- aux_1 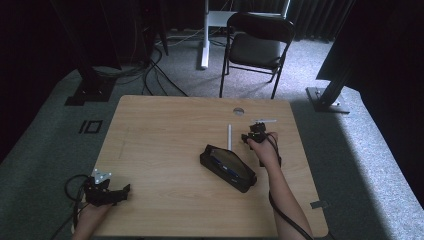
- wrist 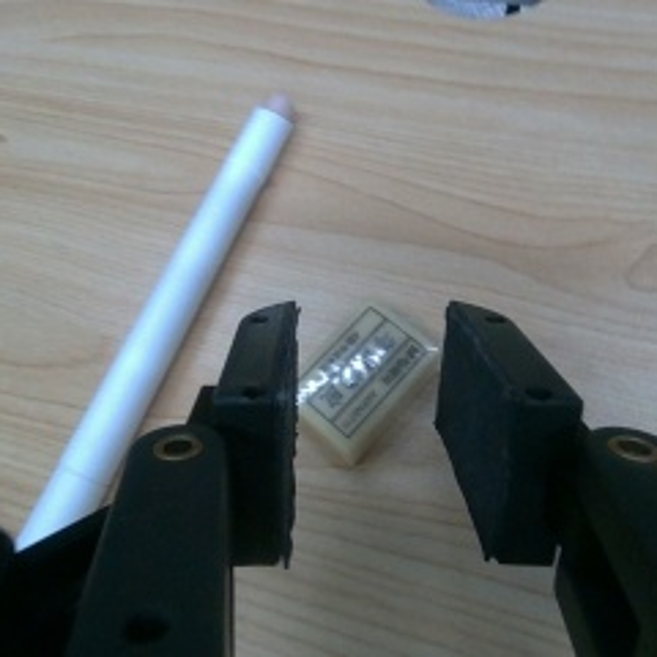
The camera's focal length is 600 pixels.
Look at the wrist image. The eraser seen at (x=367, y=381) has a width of 2.0 centimeters.
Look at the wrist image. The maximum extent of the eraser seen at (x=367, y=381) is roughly 3.3 centimeters.
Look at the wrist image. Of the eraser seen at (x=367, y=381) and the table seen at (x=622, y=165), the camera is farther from the table.
